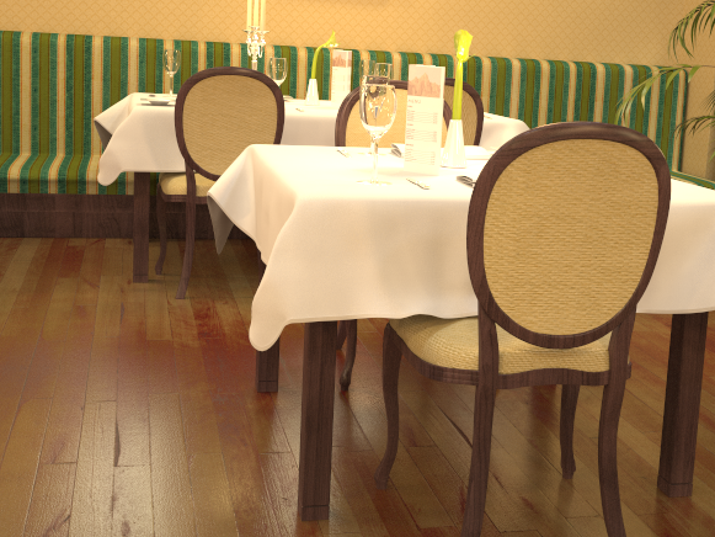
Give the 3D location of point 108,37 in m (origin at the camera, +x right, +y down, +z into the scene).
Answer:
(-1.40, -1.30, 6.20)

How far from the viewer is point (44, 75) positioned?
20.1 feet

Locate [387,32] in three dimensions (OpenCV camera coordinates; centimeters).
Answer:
(18, -144, 661)

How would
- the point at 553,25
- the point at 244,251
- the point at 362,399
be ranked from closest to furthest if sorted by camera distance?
the point at 362,399, the point at 244,251, the point at 553,25

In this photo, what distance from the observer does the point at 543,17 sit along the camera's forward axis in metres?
6.78

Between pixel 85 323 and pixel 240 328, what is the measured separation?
56 cm

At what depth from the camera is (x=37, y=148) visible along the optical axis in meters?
6.19

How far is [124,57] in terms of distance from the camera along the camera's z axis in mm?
6176

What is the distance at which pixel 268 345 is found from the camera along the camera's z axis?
2.30 meters

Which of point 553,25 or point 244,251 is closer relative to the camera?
point 244,251

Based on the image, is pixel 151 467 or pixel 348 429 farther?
pixel 348 429

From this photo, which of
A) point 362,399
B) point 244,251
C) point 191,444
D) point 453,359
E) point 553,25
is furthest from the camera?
point 553,25

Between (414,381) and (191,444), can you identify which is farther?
(414,381)

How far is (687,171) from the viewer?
6.94 metres

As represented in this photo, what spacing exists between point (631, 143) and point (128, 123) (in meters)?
2.90

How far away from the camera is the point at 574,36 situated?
6850mm

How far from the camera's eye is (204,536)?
244cm

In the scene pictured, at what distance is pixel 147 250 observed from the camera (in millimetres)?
4767

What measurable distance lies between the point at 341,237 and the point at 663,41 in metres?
5.25

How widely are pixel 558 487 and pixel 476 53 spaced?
14.5 feet

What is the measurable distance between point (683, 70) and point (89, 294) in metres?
4.20

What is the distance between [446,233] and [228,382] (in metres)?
1.30

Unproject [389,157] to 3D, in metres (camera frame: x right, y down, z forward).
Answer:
(0.09, -0.32, 3.14)
